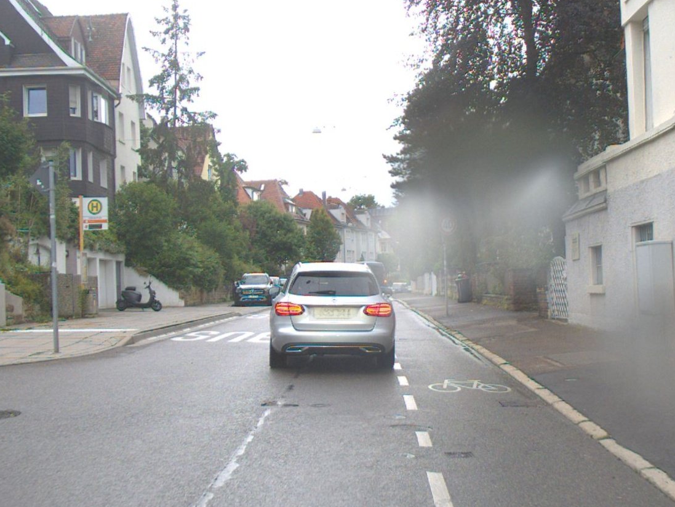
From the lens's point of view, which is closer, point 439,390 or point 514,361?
point 439,390

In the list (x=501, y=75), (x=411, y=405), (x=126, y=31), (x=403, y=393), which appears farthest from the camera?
(x=126, y=31)

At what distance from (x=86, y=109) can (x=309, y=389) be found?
41684 millimetres

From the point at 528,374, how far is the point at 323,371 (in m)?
2.78

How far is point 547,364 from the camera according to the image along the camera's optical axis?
1294cm

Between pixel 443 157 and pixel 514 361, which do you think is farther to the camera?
pixel 443 157

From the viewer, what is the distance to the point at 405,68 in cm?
2212

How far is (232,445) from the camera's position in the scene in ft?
26.2

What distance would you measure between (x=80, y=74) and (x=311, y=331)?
133 ft

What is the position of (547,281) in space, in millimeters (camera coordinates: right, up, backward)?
(4934, -642, -23217)

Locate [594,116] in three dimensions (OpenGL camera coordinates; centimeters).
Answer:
(647, 330, -2481)

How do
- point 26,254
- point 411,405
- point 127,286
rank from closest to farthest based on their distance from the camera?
point 411,405 < point 26,254 < point 127,286

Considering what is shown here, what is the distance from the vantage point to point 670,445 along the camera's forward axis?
7.57 m

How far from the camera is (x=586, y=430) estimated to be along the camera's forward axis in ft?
28.7

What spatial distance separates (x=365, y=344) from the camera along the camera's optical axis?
1298 cm

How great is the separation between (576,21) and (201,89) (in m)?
40.3

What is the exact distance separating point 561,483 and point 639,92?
10.3 meters

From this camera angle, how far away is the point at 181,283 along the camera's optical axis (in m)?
49.1

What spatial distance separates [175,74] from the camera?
5640 cm

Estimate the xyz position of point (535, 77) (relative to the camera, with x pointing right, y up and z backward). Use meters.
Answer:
(4.50, 3.81, -22.44)

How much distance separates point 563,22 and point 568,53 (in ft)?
2.61

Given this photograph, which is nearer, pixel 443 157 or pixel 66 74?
pixel 443 157

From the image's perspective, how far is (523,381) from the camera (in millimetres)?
12278
